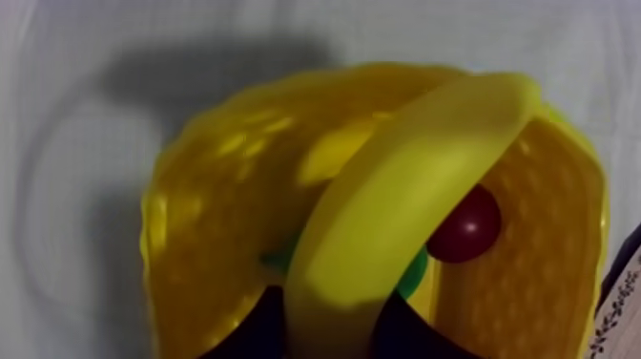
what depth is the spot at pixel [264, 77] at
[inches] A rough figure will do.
9 inches.
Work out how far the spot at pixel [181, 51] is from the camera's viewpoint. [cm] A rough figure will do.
23 centimetres.
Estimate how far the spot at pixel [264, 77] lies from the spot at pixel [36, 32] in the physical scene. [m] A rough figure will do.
0.23 metres.
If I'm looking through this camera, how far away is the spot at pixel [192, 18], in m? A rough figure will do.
0.22 metres.
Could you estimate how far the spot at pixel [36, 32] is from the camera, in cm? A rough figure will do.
24 centimetres.
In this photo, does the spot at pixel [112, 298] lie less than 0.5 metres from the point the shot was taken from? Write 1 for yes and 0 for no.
1
